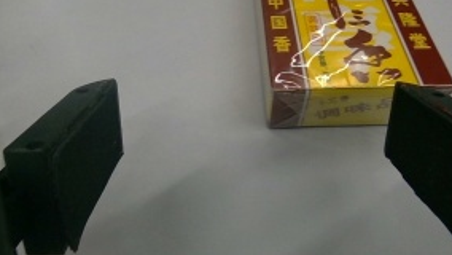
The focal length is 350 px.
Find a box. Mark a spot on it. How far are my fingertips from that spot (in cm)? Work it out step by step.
Where the fingertips would meet: at (249, 102), depth ≈ 11.4 cm
Box: at (344, 8), depth ≈ 12.9 cm
Ahead = object depth − fingertip depth = 12.9 − 11.4 = 1.5 cm
Right of the fingertips ≈ 3.7 cm
Down from the fingertips ≈ -3.4 cm
Straight-line distance = √(ahead² + right² + down²) = √(1.5² + 3.7² + (-3.4)²) = 5.2 cm
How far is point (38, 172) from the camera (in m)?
0.06
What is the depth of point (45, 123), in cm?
7.1
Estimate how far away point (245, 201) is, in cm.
11.2
